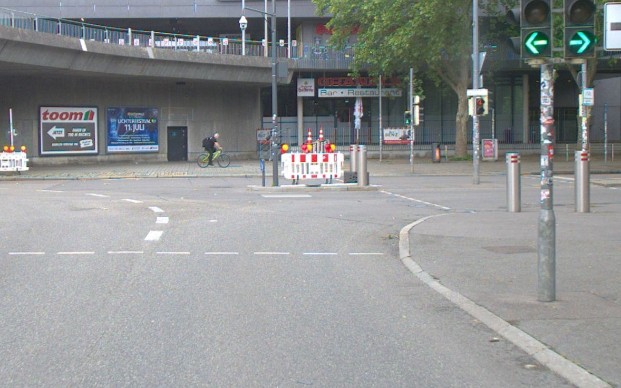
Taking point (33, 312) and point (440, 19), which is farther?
point (440, 19)

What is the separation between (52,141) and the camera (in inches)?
1880

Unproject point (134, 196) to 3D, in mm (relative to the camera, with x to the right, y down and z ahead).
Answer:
(-5280, 81, 25334)

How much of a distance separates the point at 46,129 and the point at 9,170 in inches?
341

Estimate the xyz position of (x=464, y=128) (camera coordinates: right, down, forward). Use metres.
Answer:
(8.71, -3.57, 49.25)

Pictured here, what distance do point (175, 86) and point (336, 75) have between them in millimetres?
10985

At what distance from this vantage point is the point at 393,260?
1175 centimetres

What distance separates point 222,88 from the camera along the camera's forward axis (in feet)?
184

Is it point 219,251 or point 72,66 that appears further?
point 72,66

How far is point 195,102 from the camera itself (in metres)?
54.5

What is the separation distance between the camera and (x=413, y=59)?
48736 millimetres

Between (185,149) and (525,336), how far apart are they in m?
48.5

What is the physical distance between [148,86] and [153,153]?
13.3 ft

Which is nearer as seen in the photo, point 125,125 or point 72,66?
point 72,66

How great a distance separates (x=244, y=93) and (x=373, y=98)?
9.12 metres

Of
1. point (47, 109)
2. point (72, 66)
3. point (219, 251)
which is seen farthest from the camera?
point (47, 109)

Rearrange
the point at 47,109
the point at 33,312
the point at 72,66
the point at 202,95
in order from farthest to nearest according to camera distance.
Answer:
the point at 202,95
the point at 47,109
the point at 72,66
the point at 33,312

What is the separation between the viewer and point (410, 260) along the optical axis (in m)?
11.8

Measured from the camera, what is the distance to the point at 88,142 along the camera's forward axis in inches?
1943

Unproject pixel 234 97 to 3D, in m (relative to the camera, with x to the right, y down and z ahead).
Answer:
(-5.09, -6.16, 56.62)

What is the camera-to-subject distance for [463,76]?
49.0m

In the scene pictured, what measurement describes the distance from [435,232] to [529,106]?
189 ft

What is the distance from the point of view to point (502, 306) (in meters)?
8.20
